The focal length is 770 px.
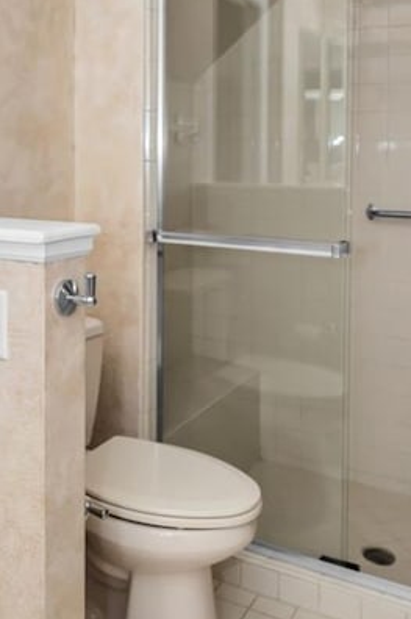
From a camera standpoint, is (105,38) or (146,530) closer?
(146,530)

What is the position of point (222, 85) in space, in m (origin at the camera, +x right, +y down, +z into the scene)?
(0.05, -0.68, 2.28)

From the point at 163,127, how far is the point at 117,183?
0.22 meters

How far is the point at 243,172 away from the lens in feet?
7.51

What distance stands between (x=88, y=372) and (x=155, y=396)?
0.36 m

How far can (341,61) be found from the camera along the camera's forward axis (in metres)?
2.19

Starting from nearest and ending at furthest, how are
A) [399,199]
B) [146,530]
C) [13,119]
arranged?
1. [146,530]
2. [13,119]
3. [399,199]

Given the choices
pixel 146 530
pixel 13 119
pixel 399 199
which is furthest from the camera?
pixel 399 199

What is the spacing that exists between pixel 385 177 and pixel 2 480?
176cm

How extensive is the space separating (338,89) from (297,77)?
121 mm

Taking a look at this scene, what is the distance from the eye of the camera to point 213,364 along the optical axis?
8.03 feet

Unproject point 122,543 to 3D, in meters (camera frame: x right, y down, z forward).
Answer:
(-0.19, 0.52, 1.80)

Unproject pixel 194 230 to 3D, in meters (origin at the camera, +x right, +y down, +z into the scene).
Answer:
(-0.04, -0.25, 2.35)

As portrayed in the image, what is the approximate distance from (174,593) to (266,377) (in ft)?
2.46

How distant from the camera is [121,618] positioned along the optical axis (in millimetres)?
2057

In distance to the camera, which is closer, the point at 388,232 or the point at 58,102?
the point at 58,102

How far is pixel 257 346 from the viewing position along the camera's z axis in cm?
240

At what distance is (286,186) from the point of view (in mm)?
2245

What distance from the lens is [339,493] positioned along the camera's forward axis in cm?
247

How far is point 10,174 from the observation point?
211 centimetres

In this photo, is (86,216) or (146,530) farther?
(86,216)

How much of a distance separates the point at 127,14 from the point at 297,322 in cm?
105

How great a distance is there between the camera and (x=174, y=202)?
2.36 metres
